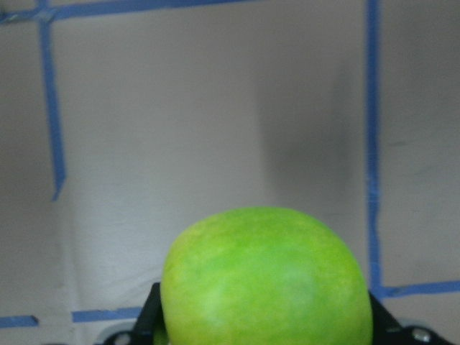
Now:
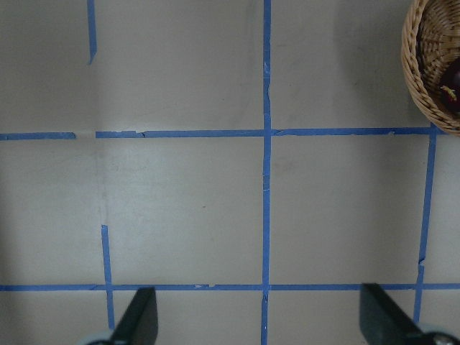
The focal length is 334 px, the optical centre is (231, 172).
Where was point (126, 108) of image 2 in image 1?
[125, 270]
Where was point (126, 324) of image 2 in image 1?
on the gripper
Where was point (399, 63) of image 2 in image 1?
out of view
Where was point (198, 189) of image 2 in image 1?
out of view
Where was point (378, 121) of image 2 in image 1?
out of view
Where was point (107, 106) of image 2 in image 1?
[90, 269]
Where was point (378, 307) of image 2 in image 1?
on the gripper
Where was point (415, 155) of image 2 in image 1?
out of view
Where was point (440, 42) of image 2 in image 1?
out of view
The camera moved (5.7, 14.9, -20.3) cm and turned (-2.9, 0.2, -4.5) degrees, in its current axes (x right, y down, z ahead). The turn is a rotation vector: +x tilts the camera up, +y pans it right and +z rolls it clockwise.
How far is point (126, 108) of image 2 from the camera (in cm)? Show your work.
Same point in image 1: (125, 270)
Lens distortion: small
Without the rotation = (125, 270) rotated by (2.9, -0.2, 4.5) degrees = (118, 244)
Shift in y = 244 − 108 = 136 px
Pixels from centre = 244 − 172 = 72 px
Depth = (focal length × move down − pixels from centre × move ahead) / shift = (334 × 14.9 − 72 × (-20.3)) / 136 = (4976.6 − (-1461.6)) / 136 = 6438.2 / 136 = 47.3 cm
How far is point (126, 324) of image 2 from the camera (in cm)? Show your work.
Same point in image 1: it moves with the camera, so can't triangulate
Depth by eye ≈ 11.5 cm
